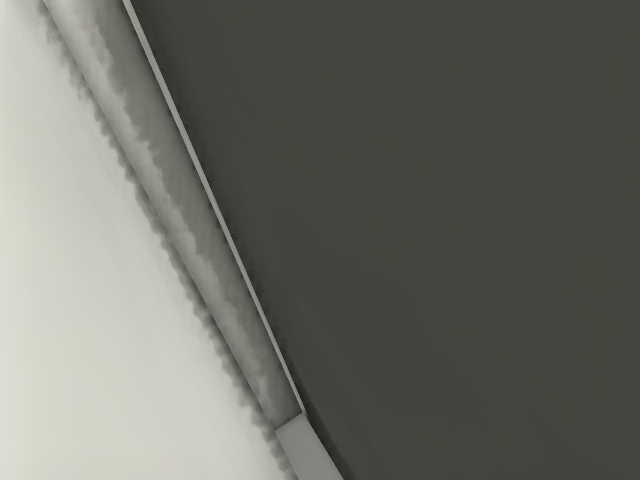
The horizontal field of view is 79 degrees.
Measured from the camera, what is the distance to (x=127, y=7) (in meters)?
0.859

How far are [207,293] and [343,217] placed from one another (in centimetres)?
105.6

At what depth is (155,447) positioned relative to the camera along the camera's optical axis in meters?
0.076

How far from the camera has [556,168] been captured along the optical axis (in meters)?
0.142

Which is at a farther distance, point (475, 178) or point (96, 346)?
point (475, 178)

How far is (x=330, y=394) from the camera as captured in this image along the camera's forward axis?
84.2 cm

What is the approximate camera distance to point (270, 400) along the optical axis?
165.9 centimetres

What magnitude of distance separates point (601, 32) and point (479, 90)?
4.8cm

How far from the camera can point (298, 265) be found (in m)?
0.559

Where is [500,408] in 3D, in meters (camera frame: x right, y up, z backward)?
(0.118, -0.110, -0.252)

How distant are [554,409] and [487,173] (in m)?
0.134

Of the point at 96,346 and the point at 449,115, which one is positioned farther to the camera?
the point at 449,115

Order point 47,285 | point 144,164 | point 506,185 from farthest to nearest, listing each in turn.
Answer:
point 144,164 > point 506,185 > point 47,285

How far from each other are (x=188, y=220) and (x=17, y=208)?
45.03 inches

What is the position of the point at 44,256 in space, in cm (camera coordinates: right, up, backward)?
(-5.0, -0.3, -7.0)

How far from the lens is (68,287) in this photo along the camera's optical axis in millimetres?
74

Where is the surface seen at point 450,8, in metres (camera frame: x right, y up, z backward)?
(0.051, 0.090, -0.150)

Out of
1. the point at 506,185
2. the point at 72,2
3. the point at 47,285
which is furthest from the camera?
the point at 72,2

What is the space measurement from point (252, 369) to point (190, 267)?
0.546m

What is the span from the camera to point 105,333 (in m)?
0.082

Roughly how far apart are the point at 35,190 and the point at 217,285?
125.8 centimetres

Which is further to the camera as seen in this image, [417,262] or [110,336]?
[417,262]

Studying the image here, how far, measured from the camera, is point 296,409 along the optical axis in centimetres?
177.0
